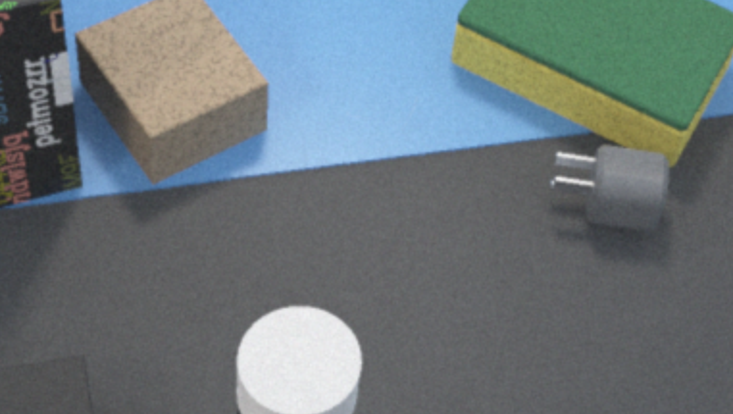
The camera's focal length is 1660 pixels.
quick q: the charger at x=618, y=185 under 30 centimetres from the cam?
no
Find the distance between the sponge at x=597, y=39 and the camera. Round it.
73 centimetres
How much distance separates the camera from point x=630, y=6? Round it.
74 centimetres
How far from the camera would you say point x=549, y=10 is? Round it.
74 centimetres
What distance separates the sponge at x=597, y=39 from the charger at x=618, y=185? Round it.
8 centimetres
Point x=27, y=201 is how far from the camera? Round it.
70 centimetres
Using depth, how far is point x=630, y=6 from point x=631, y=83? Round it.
4 centimetres
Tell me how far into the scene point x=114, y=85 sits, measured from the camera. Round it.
70 centimetres
